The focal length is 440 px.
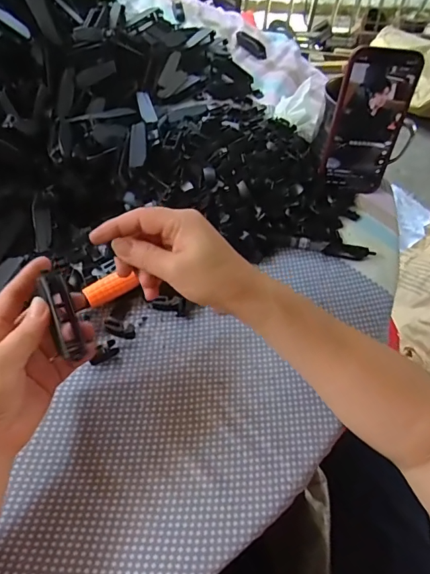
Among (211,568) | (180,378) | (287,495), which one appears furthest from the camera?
(180,378)

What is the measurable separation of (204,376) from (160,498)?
0.332 feet

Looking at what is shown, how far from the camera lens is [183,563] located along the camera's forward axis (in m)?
0.304

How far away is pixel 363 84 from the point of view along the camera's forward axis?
0.469 meters

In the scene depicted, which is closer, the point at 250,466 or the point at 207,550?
the point at 207,550

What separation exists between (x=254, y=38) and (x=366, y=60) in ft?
1.300

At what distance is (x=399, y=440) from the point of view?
33.5cm

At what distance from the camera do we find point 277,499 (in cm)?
33.2

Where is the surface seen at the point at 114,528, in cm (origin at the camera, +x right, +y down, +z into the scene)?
(-7.1, 17.1, 31.3)

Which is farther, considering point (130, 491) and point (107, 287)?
point (107, 287)

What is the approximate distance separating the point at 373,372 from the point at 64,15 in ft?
1.885

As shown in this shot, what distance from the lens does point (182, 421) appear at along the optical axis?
0.360 metres

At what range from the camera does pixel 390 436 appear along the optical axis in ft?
1.109

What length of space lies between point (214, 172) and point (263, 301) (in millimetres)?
216

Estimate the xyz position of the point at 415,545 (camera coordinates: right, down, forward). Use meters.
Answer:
(0.227, 0.293, 0.500)

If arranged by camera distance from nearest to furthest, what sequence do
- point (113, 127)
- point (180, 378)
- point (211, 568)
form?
point (211, 568), point (180, 378), point (113, 127)

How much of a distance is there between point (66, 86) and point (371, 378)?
1.553 ft

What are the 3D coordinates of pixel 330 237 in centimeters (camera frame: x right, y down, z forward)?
(12.8, -5.4, 48.7)

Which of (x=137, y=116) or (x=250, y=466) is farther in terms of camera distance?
(x=137, y=116)

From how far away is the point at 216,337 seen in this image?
0.408 metres

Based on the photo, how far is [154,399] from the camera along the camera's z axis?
36.7 cm

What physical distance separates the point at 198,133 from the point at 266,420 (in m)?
0.338

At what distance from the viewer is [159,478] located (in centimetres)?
33.5
